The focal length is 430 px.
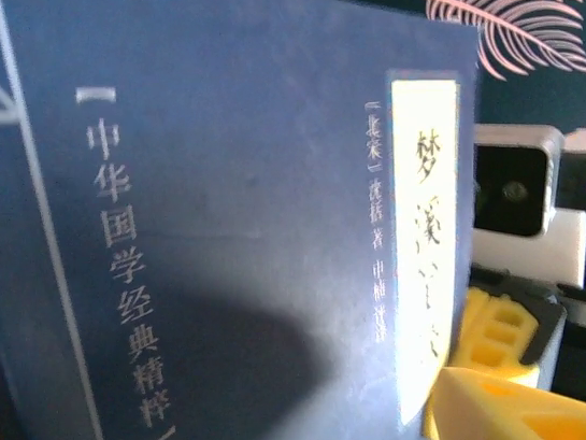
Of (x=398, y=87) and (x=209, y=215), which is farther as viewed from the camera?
(x=398, y=87)

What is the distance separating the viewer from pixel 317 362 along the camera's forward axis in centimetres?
9.1

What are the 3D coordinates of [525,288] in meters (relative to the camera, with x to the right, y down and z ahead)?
(0.094, 0.028, 0.172)

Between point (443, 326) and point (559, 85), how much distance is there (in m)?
0.533

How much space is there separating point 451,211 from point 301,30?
0.232 feet

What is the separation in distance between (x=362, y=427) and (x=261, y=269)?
5.7 centimetres

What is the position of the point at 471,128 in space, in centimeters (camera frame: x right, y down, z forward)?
(5.2, -2.6, 12.4)

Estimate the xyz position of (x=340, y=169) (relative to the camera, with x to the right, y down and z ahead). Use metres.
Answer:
(0.010, -0.010, 0.089)

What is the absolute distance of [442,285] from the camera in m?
0.126

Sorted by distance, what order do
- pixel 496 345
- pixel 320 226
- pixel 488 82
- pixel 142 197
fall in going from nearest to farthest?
1. pixel 142 197
2. pixel 320 226
3. pixel 496 345
4. pixel 488 82

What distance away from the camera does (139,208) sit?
0.200 feet

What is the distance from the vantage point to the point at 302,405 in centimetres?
9.0

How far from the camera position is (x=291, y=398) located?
0.286 feet

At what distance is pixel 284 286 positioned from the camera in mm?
82

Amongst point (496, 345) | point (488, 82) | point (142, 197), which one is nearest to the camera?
point (142, 197)

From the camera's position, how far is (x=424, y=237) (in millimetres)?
115

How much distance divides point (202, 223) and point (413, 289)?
2.71 inches

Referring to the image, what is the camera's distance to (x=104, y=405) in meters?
0.060

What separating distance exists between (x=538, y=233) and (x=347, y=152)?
13.0 cm

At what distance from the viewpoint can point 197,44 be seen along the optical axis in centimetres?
6.4

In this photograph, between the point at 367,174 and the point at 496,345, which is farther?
the point at 496,345

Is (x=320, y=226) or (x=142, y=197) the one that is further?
(x=320, y=226)
